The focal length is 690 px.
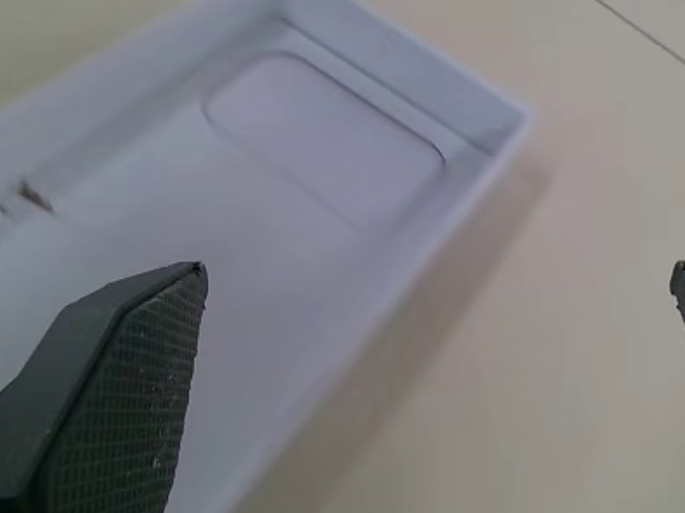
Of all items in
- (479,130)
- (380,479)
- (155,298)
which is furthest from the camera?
(479,130)

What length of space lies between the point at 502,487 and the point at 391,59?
0.135m

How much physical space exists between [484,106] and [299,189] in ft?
0.209

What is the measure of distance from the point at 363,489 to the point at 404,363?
1.34 inches

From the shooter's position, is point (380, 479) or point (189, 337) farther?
point (380, 479)

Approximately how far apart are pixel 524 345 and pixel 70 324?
13.5 cm

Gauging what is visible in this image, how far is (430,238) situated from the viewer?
0.193 metres

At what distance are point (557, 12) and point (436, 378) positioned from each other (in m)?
0.182

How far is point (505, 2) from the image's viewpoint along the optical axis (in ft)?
0.905

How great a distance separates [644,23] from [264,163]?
19.0cm

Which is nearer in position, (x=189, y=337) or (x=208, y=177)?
(x=189, y=337)

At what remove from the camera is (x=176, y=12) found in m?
0.213

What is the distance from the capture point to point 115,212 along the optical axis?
185mm

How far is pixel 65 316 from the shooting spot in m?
0.077

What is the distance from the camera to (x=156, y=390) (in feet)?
0.270

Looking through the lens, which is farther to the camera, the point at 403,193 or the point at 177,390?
the point at 403,193

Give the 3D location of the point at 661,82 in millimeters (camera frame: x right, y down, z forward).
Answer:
(128, -70, 266)

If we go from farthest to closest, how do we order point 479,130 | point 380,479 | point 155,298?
point 479,130
point 380,479
point 155,298

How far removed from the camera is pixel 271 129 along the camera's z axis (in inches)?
8.36

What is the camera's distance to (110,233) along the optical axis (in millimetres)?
180

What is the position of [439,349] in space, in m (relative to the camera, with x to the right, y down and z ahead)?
(0.026, 0.024, 0.179)

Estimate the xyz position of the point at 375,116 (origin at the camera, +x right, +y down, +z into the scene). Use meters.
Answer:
(0.011, -0.045, 0.221)

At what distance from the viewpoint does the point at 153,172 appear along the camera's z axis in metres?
0.195
